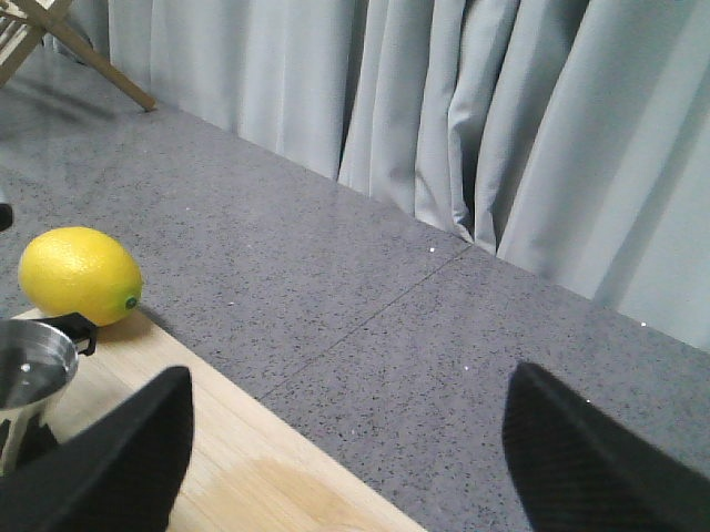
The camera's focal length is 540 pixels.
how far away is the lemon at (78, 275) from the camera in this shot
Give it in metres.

0.344 metres.

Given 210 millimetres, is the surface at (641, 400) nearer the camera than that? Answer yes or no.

No.

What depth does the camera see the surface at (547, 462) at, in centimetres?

9.5 centimetres.

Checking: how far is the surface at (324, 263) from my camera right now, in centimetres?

53.5 centimetres.

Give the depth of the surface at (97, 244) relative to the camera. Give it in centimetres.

36.0 centimetres.

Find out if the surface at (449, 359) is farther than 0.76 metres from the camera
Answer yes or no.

No.

